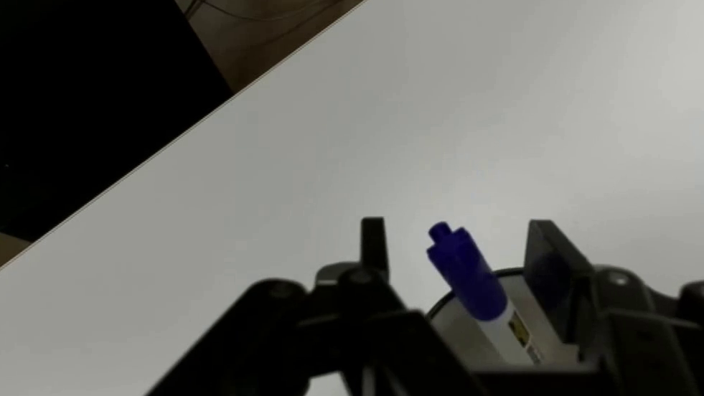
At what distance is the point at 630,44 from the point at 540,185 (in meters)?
0.111

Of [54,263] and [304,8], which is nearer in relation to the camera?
[54,263]

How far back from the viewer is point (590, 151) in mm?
302

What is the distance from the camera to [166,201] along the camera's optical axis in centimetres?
31.9

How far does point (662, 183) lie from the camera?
291mm

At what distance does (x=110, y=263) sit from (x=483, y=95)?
0.243m

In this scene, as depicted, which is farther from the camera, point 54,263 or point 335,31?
point 335,31

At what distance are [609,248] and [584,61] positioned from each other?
0.118 meters

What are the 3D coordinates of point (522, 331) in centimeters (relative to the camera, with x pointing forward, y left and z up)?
(20.4, -6.6, -5.2)

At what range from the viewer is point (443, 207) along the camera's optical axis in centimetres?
30.1

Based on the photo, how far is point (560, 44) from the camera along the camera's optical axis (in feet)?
1.069

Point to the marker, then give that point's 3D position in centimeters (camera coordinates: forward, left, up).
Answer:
(469, 281), at (17.8, -4.0, -2.8)

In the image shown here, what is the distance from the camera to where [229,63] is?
3.782 ft

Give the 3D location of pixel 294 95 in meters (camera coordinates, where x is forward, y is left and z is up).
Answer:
(0.333, 0.036, 0.065)

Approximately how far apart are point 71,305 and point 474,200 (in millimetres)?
237

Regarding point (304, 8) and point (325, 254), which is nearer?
point (325, 254)

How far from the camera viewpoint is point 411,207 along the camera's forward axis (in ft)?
0.993

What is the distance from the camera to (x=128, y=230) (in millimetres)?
315
